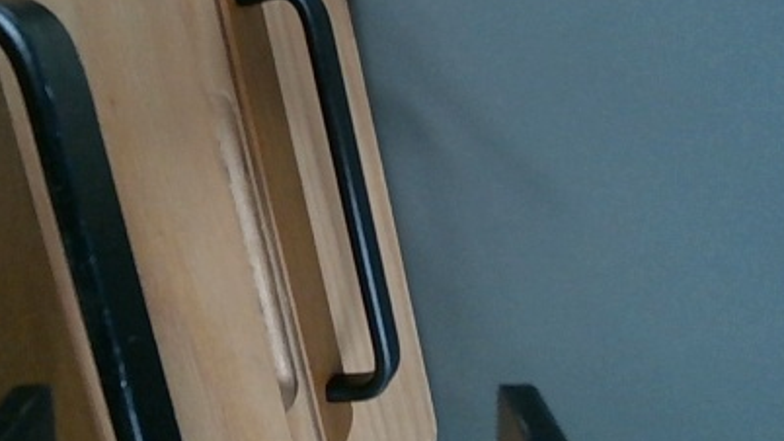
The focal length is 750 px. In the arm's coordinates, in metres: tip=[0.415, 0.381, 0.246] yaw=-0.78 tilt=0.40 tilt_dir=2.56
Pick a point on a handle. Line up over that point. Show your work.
Handle: pixel (348, 387)
Spot straight below the gripper: (494, 141)
Offset right in the image: about -0.035 m
Offset up in the image: about -0.078 m
Image right, in the arm's axes = (cos(yaw), sin(yaw)) = (cos(-0.78), sin(-0.78)) = (0.711, -0.703)
Image up, in the arm's axes = (-sin(yaw), cos(yaw)) = (0.703, 0.711)
Move = offset right * image right + offset up * image up = -0.035 * (0.711, -0.703) + (-0.078) * (0.703, 0.711) = (-0.080, -0.031) m
Goal = tip + move = (0.415, 0.381) + (-0.080, -0.031) = (0.335, 0.350) m
Distance to move = sqrt((-0.080)^2 + (-0.031)^2) = 0.086 m
Lined up to begin with (within 0.02 m)? 0.086 >= 0.02, so no
